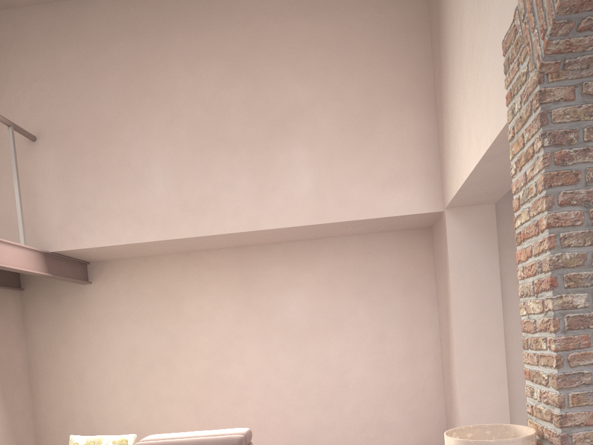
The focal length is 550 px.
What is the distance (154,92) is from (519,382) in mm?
3802

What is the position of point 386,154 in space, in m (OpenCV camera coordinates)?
(0.72, -0.52, 4.70)

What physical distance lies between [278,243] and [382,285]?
1062mm

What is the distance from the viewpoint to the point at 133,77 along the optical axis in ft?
16.6

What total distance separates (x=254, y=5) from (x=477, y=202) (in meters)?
2.40

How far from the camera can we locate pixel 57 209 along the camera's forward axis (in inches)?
193

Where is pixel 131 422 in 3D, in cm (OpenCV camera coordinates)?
(-163, 191, 516)

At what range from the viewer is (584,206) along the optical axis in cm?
218

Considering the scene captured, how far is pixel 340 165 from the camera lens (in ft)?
15.5

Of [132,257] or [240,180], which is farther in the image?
[132,257]

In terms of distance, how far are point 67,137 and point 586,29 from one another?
13.4 ft

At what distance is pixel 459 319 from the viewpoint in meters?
4.30

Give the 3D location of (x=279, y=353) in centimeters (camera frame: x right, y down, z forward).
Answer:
(-16, 122, 514)

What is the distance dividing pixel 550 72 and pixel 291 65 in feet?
9.51

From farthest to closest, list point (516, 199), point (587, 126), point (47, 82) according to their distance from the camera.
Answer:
point (47, 82), point (516, 199), point (587, 126)

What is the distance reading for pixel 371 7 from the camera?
4.94 m

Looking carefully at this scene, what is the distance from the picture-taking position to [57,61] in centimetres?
514

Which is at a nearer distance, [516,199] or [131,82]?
[516,199]

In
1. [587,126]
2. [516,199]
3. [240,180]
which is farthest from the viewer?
[240,180]

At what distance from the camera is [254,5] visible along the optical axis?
16.6 ft

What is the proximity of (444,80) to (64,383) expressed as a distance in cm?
432

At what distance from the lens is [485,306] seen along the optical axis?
4.30m

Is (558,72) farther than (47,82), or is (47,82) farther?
(47,82)
